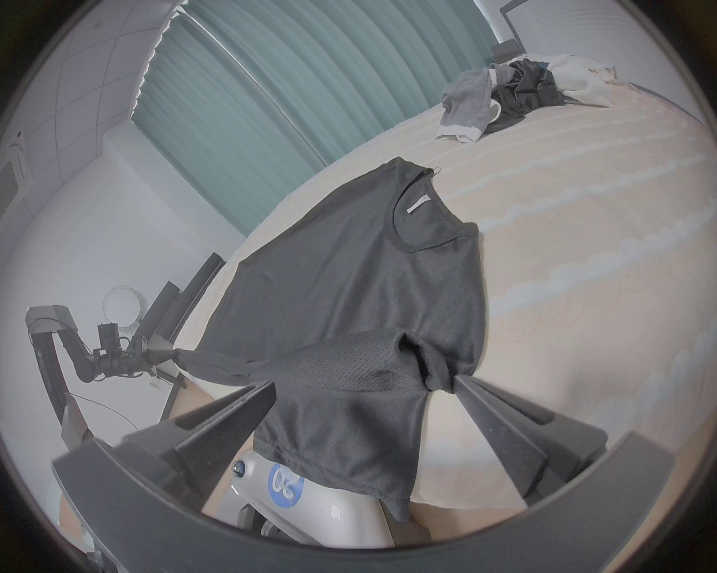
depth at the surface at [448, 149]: 288mm
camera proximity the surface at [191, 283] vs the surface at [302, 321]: The surface at [302, 321]
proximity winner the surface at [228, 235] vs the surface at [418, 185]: The surface at [418, 185]
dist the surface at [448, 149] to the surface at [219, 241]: 2798mm
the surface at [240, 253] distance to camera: 904mm
